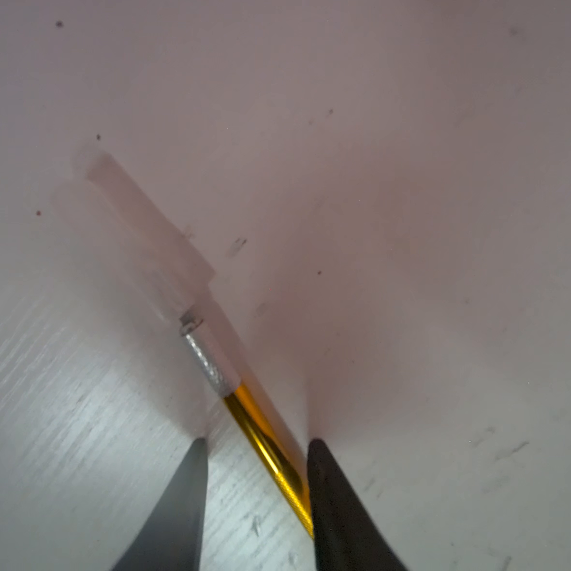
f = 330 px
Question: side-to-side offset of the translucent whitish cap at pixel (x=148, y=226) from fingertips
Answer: Left 1.2 inches

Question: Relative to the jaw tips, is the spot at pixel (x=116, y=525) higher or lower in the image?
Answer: Lower

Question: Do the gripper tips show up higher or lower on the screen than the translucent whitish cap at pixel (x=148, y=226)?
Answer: Lower

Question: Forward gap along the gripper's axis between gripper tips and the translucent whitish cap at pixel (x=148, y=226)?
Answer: Approx. 0.8 inches

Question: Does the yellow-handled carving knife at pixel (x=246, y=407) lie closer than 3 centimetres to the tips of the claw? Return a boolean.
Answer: True

